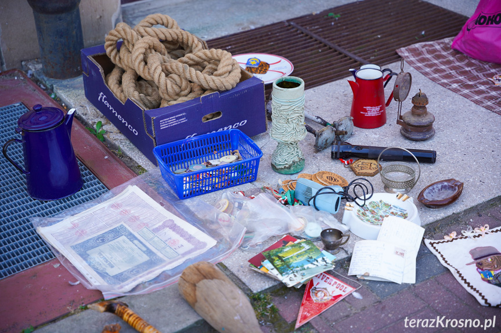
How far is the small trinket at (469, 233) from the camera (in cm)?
264.1
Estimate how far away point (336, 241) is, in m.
2.471
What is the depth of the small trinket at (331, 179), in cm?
285.5
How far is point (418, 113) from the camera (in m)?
3.254
